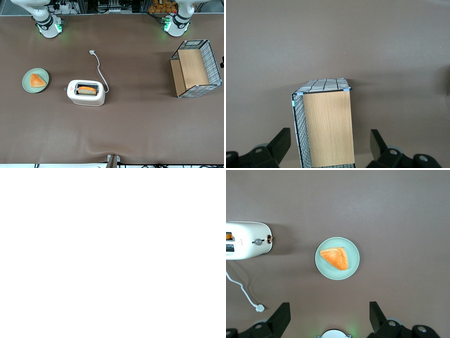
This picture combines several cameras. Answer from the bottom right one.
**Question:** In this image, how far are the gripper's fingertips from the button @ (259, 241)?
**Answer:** 0.441 m

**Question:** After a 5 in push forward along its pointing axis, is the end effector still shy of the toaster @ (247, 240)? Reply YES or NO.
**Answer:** YES

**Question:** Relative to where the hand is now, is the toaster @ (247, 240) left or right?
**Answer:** left

